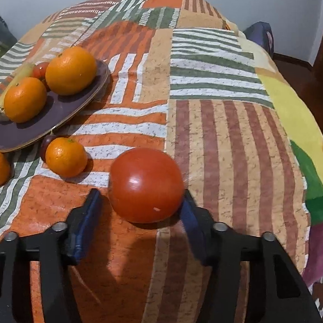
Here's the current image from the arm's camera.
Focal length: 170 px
the red tomato near (146, 186) how wide
Say it as you would aloud. -> Four centimetres
The red tomato near (146, 186) vs the cloth-covered table near (214, 133), which is nearer the lens? -> The red tomato
How far would I have to move to get from the red tomato near (146, 186) to the cloth-covered table near (214, 133) in a straight line? Say it as you would aloud. -> Nine centimetres
